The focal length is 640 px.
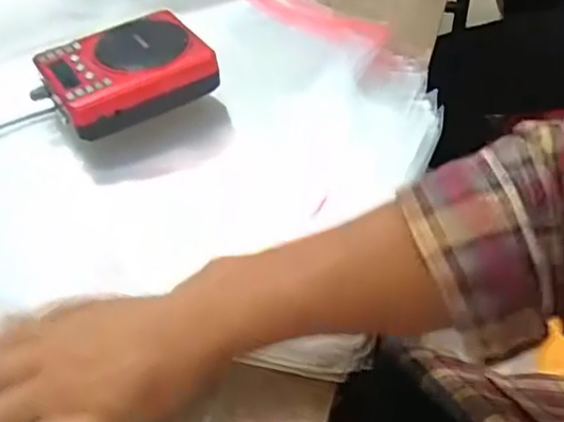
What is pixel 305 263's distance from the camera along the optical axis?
1.025 feet

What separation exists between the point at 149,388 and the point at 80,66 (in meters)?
0.28

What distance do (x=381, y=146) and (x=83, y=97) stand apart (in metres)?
0.24

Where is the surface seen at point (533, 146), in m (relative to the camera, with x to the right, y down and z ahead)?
(0.122, -0.031, 0.307)

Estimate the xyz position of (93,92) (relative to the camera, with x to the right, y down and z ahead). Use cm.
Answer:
(-13.3, -8.4, 46.5)

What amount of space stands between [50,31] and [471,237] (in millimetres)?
481

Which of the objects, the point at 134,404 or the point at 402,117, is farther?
the point at 402,117

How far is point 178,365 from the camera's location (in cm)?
31.6

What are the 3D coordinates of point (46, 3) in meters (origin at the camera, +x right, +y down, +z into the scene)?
(-0.217, -0.191, 0.608)

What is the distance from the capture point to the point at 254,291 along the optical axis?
31.3cm

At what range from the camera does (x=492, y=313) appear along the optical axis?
0.29 meters

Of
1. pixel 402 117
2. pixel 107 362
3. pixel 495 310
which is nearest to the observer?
pixel 495 310

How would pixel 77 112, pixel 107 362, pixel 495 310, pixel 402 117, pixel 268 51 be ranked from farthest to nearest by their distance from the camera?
1. pixel 268 51
2. pixel 402 117
3. pixel 77 112
4. pixel 107 362
5. pixel 495 310

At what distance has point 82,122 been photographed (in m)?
0.47

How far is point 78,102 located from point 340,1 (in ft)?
1.01

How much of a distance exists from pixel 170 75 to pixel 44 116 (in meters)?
0.12

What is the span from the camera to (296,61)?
1.885ft

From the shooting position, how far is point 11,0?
0.60 metres

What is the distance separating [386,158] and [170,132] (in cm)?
18.1

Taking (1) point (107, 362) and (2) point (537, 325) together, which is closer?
(2) point (537, 325)

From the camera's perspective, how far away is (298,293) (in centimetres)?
31.0

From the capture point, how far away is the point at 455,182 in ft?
1.02

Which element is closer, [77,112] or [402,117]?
[77,112]
